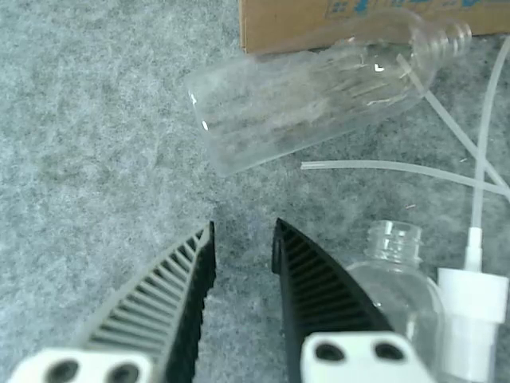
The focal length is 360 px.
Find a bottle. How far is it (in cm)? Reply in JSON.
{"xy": [264, 107], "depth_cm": 16.4}
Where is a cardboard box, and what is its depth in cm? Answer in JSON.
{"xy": [269, 21], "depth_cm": 16.5}
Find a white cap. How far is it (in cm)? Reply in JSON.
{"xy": [473, 297], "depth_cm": 13.9}
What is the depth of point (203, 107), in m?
0.172
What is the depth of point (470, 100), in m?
0.174
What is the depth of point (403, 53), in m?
0.168
